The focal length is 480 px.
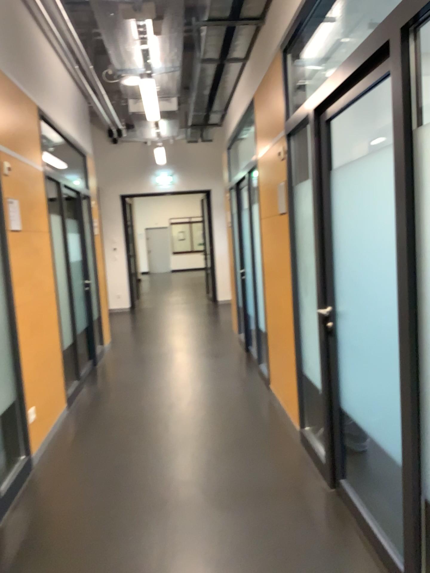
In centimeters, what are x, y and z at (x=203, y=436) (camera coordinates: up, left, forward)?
(-110, 9, 348)

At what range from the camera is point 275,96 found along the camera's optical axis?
362 cm

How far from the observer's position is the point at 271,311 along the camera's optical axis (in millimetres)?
3553

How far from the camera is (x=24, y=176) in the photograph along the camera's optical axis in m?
3.32

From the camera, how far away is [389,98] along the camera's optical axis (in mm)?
1624

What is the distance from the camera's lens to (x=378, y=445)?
2.03 meters

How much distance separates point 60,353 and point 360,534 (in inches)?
114

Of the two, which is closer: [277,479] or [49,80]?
[277,479]

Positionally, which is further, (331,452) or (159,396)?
(159,396)

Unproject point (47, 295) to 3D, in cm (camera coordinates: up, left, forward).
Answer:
(-9, 135, 385)

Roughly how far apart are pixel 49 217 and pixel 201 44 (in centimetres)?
206

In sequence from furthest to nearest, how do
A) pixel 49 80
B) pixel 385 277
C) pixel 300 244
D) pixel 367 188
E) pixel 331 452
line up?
1. pixel 49 80
2. pixel 300 244
3. pixel 331 452
4. pixel 367 188
5. pixel 385 277

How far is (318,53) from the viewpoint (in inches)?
139

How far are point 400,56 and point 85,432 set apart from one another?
327 centimetres

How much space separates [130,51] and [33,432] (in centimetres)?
353

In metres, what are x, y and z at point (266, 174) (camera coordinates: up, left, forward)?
(0.76, -0.35, 3.32)

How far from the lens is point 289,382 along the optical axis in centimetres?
355

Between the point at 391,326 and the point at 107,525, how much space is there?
1.75 meters

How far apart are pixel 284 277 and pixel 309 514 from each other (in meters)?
1.52

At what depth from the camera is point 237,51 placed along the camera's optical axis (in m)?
4.07

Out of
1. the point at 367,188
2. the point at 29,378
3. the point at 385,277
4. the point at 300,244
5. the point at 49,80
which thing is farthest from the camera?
the point at 49,80

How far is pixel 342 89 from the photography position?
6.84ft
